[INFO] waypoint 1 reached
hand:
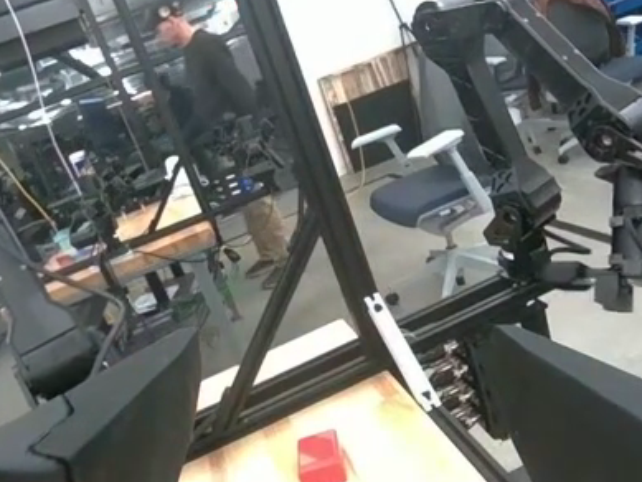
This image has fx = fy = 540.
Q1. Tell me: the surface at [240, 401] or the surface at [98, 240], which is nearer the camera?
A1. the surface at [240, 401]

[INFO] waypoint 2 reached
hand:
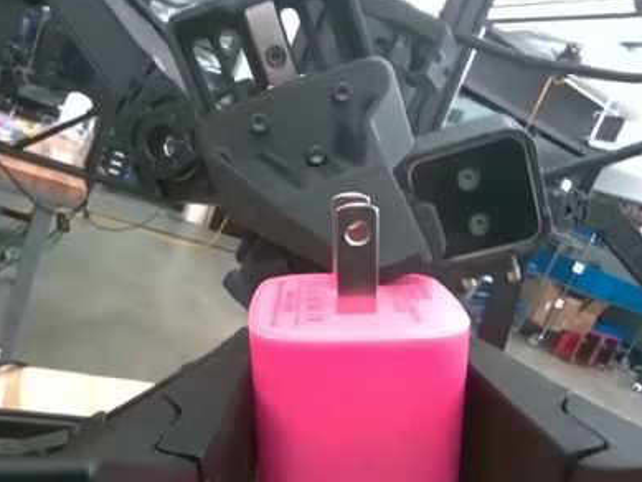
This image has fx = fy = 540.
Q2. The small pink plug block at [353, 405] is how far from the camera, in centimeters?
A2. 8.1 cm

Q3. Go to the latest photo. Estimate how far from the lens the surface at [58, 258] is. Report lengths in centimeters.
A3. 322.0 cm

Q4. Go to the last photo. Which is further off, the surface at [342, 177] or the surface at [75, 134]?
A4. the surface at [75, 134]

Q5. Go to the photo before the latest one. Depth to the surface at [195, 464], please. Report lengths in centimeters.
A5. 64.8 cm

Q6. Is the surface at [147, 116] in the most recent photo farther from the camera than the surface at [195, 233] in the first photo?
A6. no

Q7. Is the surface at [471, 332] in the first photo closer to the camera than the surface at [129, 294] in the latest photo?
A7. yes

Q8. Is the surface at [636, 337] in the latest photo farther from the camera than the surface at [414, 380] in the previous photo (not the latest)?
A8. yes

